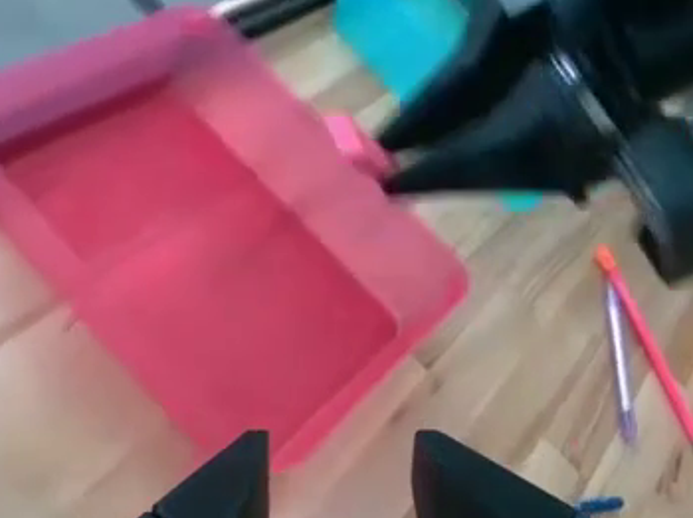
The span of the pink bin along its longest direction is 270 millimeters.
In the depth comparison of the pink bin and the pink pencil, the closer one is the pink bin.
